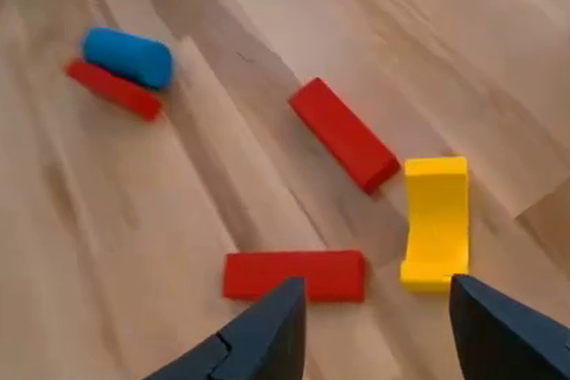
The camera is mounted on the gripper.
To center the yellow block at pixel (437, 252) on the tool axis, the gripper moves 3.5 centimetres right and 3.3 centimetres down.
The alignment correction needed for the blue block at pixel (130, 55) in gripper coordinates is 15.4 centimetres left and 5.2 centimetres up.
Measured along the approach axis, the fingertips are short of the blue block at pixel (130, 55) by 22.7 centimetres.
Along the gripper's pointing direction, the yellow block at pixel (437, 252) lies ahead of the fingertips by 9.5 centimetres.
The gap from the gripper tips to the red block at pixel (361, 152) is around 14.6 centimetres.
